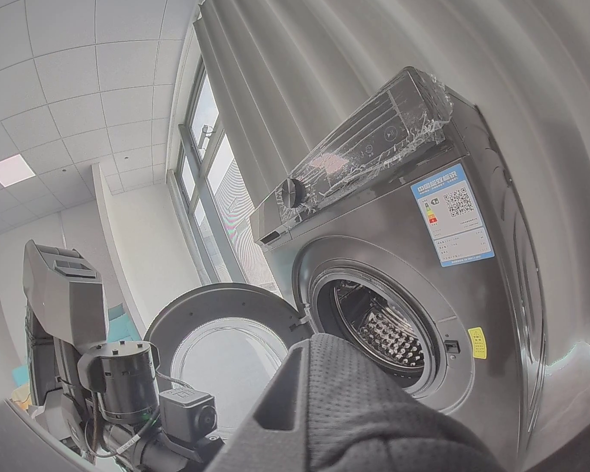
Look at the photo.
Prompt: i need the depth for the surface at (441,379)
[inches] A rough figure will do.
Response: 12

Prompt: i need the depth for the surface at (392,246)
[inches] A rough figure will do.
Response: 12

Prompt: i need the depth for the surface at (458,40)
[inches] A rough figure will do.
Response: 14

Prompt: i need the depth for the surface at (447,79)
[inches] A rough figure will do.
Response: 17

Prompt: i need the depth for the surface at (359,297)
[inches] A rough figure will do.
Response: 27

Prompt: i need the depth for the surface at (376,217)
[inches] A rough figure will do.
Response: 12

